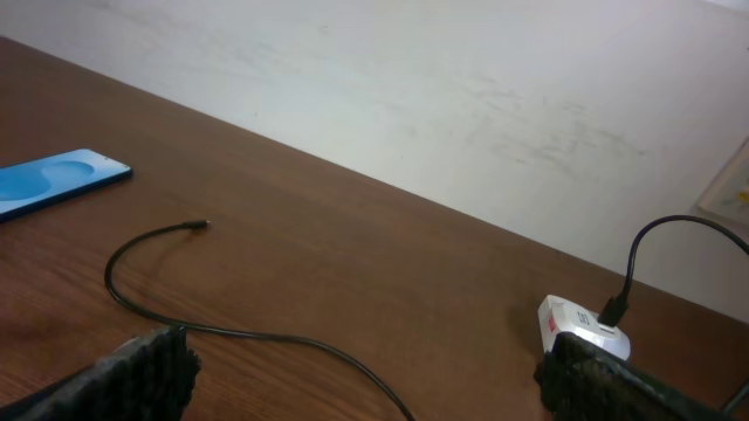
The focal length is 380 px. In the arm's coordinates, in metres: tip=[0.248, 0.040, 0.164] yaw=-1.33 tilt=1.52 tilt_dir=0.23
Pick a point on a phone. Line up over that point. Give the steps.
Phone: pixel (48, 180)
Where the gripper would land: below the picture
Offset right in the picture ≈ -0.299 m
Offset up in the picture ≈ 0.283 m
Picture right, in the arm's axes = (cos(yaw), sin(yaw)) = (cos(-1.33), sin(-1.33)) = (0.238, -0.971)
Picture up, in the arm's axes = (-sin(yaw), cos(yaw)) = (0.971, 0.238)
Move = offset right × picture right + offset up × picture up = -0.299 × (0.238, -0.971) + 0.283 × (0.971, 0.238) = (0.204, 0.358) m
New position = tip + move = (0.248, 0.040) + (0.204, 0.358) = (0.452, 0.398) m
Distance to move = √(0.204² + 0.358²) = 0.412 m
Already lined up (within 0.02 m)? 0.412 ≥ 0.02, so no
